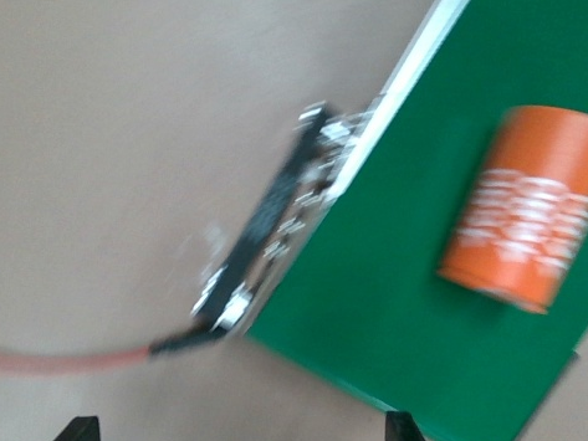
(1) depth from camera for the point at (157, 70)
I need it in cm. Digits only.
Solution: 27.5
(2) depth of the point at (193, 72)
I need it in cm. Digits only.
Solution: 27.8
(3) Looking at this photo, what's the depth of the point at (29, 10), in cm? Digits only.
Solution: 26.4
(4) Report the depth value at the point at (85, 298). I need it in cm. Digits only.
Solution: 28.1
